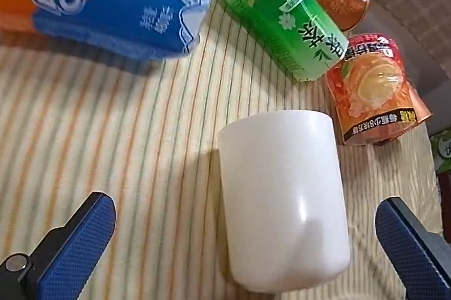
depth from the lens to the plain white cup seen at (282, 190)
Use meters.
Approximately 0.149 meters
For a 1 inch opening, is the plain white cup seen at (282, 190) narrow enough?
No
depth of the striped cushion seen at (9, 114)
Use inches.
Approximately 5.2 inches
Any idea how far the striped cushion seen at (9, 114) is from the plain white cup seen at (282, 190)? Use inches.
Approximately 5.8 inches
